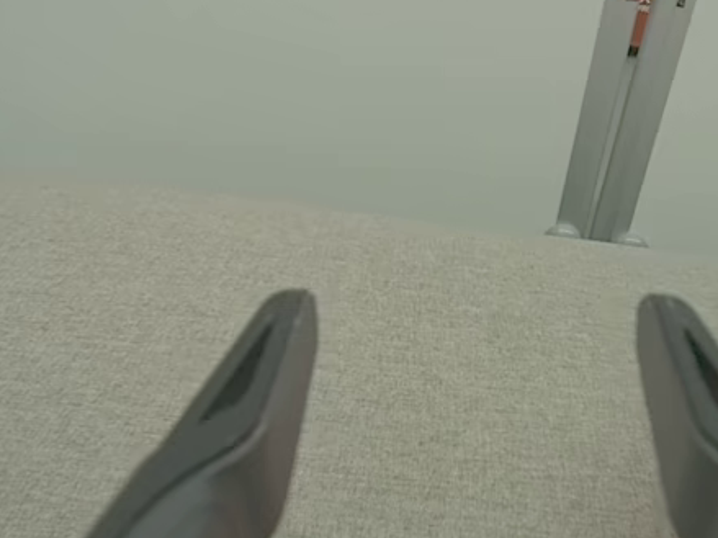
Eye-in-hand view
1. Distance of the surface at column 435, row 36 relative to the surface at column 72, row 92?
0.351 m
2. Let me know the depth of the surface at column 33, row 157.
0.828 m
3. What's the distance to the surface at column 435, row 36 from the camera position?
0.728 m
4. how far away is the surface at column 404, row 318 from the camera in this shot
0.366 m
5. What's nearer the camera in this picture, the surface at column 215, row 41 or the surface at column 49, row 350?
the surface at column 49, row 350
